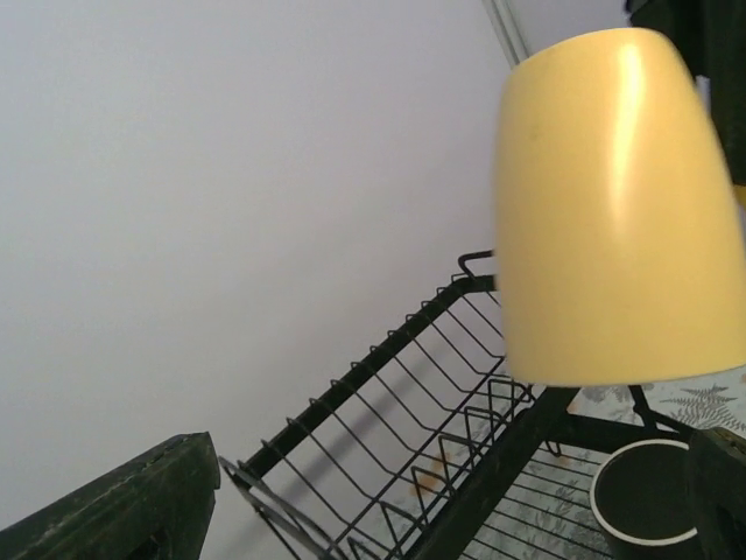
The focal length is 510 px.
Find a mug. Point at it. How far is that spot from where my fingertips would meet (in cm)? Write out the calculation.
Where the fingertips would meet: at (447, 461), depth ≈ 9.5 cm
Mug: at (633, 308), depth ≈ 14.2 cm
Ahead = object depth - fingertip depth = 14.2 - 9.5 = 4.7 cm
Right of the fingertips ≈ 5.3 cm
Down from the fingertips ≈ -2.6 cm
Total distance = sqrt(ahead^2 + right^2 + down^2) = sqrt(4.7^2 + 5.3^2 + (-2.6)^2) = 7.5 cm
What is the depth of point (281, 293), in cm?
56.5
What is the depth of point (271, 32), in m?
0.575
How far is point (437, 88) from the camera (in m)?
0.728
